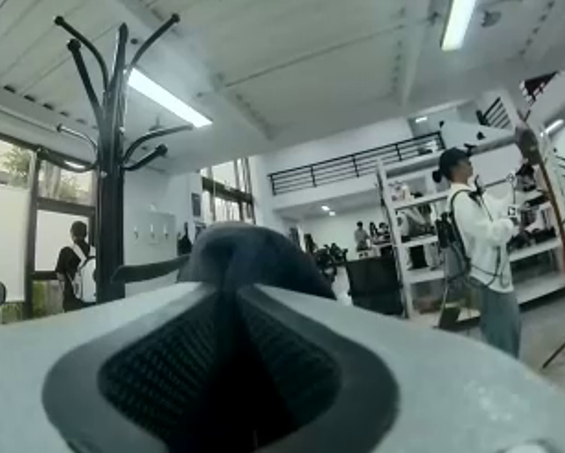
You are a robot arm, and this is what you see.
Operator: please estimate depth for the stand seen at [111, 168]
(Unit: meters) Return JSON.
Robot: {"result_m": 0.45}
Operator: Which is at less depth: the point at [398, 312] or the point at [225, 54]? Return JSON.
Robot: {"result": "point at [225, 54]"}
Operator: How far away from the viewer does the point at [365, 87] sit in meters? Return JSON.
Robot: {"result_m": 3.07}
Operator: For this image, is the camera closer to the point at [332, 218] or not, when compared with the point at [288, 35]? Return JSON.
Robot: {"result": false}
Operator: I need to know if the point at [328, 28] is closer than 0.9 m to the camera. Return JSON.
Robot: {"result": false}
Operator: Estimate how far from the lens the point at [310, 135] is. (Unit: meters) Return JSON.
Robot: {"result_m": 3.74}
